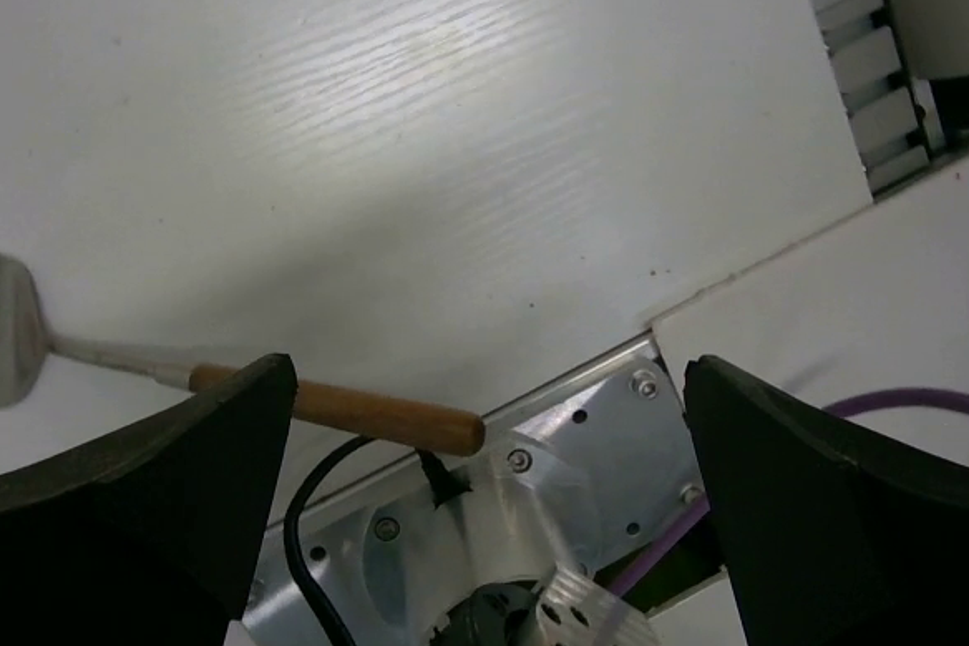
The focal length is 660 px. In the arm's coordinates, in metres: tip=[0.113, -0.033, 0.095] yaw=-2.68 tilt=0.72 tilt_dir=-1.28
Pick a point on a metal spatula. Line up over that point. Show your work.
Metal spatula: at (4, 336)
Spot straight below the gripper: (448, 286)
Gap right in the image ≈ -0.159 m
Gap up in the image ≈ -0.012 m
Image right, in the arm's axes = (cos(yaw), sin(yaw)) = (cos(-2.68), sin(-2.68)) = (-0.895, -0.445)
Image up, in the arm's axes = (-sin(yaw), cos(yaw)) = (0.445, -0.895)
Move = gap right × image right + gap up × image up = -0.159 × (-0.895, -0.445) + (-0.012) × (0.445, -0.895) = (0.137, 0.081) m
New position = tip + move = (0.113, -0.033) + (0.137, 0.081) = (0.250, 0.048) m
Length of the move = √(0.137² + 0.081²) = 0.159 m
Lined up already (within 0.02 m)? 0.159 ≥ 0.02, so no
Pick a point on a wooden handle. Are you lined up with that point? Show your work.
Wooden handle: at (443, 430)
Spot straight below the gripper: (448, 286)
Gap right in the image ≈ -0.007 m
Gap up in the image ≈ -0.038 m
Image right, in the arm's axes = (cos(yaw), sin(yaw)) = (cos(-2.68), sin(-2.68)) = (-0.895, -0.445)
Image up, in the arm's axes = (-sin(yaw), cos(yaw)) = (0.445, -0.895)
Move = gap right × image right + gap up × image up = -0.007 × (-0.895, -0.445) + (-0.038) × (0.445, -0.895) = (-0.011, 0.037) m
New position = tip + move = (0.113, -0.033) + (-0.011, 0.037) = (0.102, 0.004) m
Length of the move = √((-0.011)² + 0.037²) = 0.039 m
Lined up (within 0.02 m)? 0.039 ≥ 0.02, so no
